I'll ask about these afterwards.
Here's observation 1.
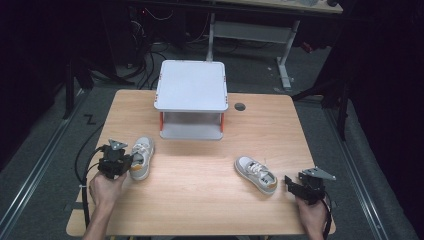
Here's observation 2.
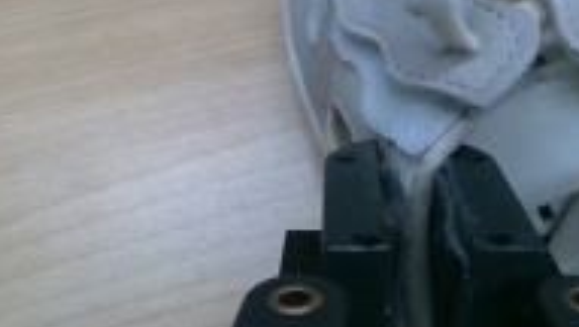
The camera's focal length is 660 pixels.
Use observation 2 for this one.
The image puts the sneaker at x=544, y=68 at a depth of 10.3 cm.
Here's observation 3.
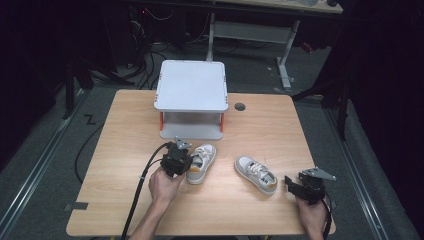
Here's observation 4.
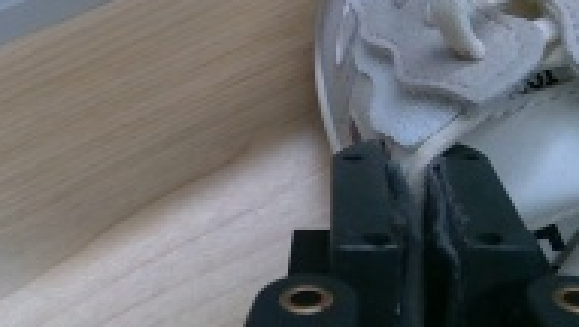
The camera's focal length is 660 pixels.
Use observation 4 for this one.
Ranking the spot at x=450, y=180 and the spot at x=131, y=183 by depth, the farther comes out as the spot at x=131, y=183.
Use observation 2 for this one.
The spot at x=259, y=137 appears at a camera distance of 17.0 cm.
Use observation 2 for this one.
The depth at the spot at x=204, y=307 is 15.5 cm.
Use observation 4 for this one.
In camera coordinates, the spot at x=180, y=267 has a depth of 16.9 cm.
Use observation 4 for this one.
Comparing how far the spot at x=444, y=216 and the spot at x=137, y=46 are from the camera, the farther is the spot at x=137, y=46.
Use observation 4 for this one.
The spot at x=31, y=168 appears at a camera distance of 18.1 cm.
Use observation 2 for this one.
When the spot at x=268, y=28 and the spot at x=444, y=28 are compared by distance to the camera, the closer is the spot at x=444, y=28.
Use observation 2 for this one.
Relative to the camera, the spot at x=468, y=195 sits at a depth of 8.7 cm.
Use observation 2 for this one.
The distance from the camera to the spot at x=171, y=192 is 16.7 cm.
